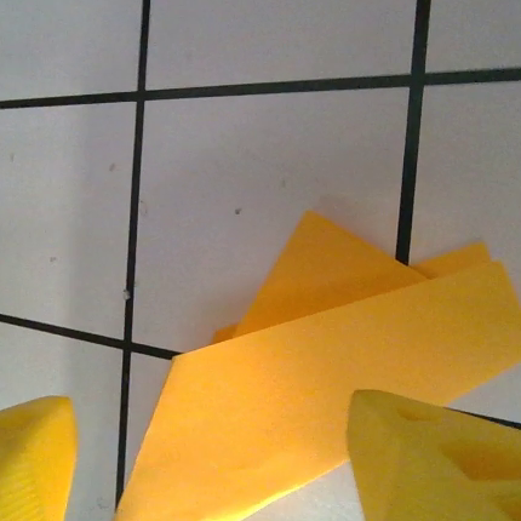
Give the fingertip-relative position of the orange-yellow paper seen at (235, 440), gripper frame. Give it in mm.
right by 10 mm, down by 56 mm, forward by 44 mm
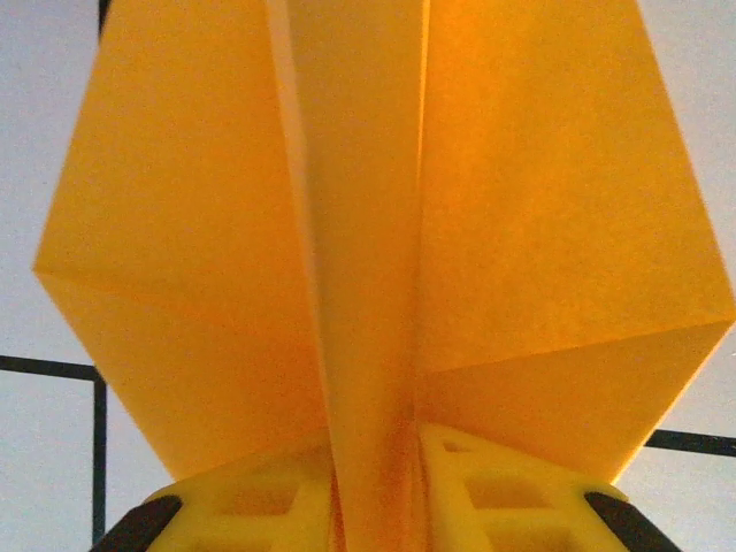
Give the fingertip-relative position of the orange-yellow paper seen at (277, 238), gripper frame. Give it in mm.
left by 21 mm, up by 37 mm, forward by 22 mm
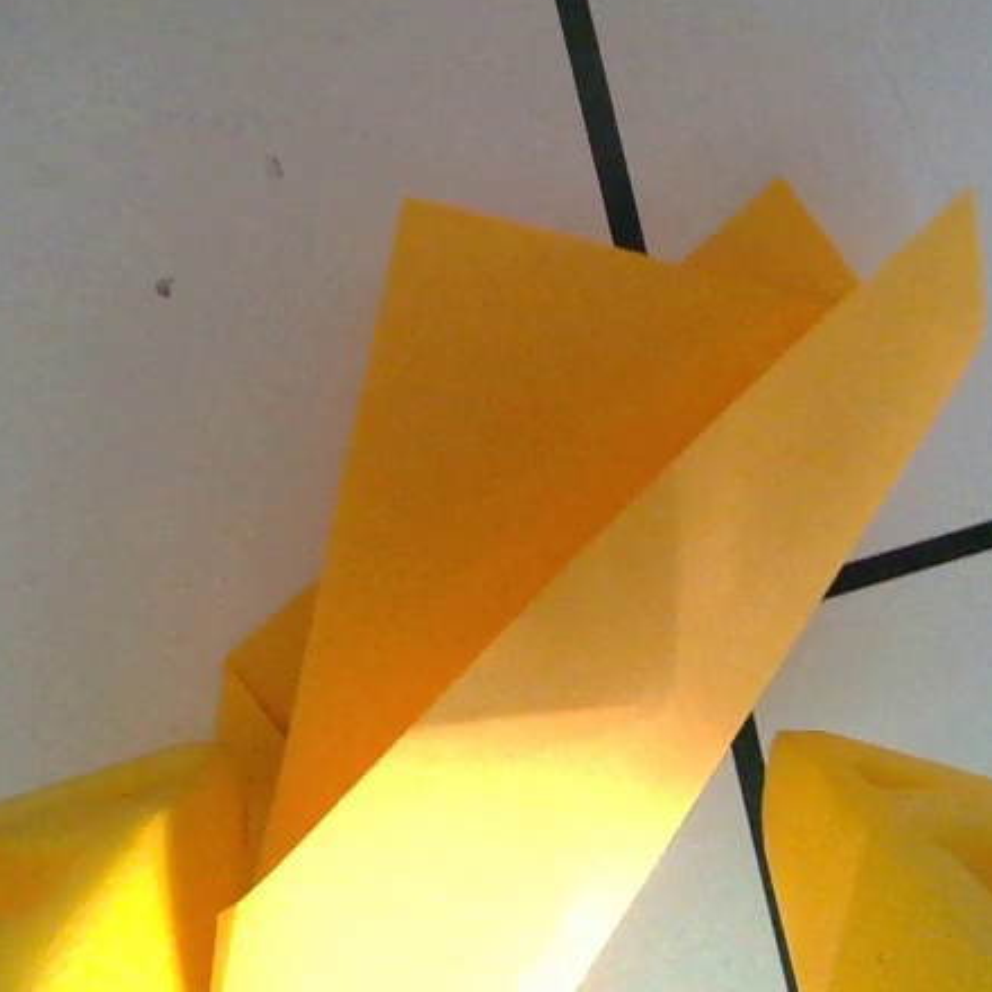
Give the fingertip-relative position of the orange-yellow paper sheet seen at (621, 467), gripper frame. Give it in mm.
right by 14 mm, up by 27 mm, forward by 22 mm
